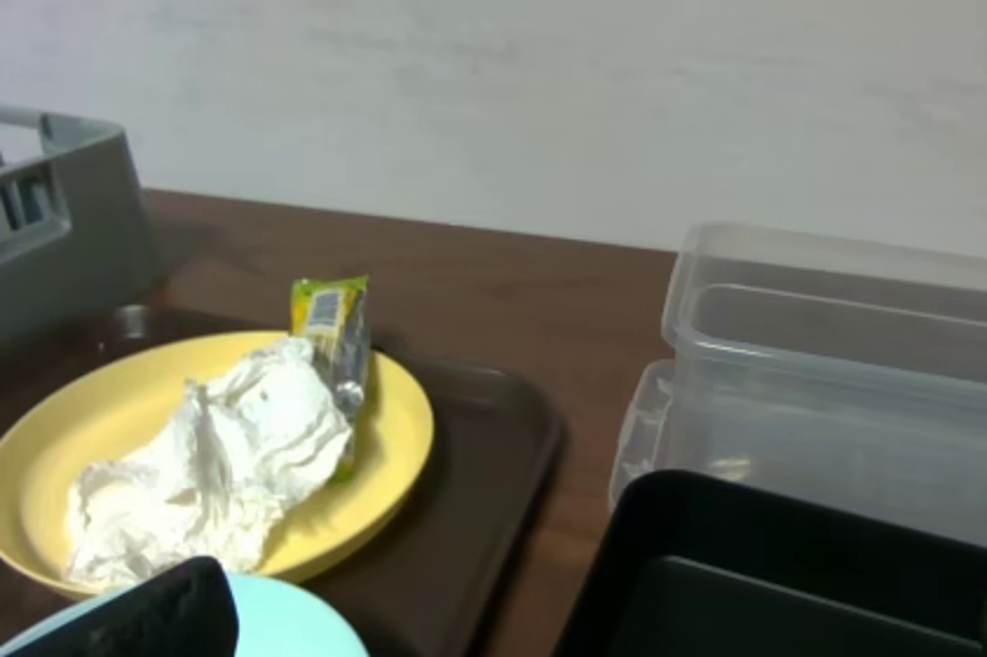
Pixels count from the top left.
* **left or right from the jaws to the light blue bowl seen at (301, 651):** left
* **end effector approach offset of the light blue bowl:** 10.3 cm
* **Wrist-cam up/down from the gripper's centerline toward the light blue bowl:** down
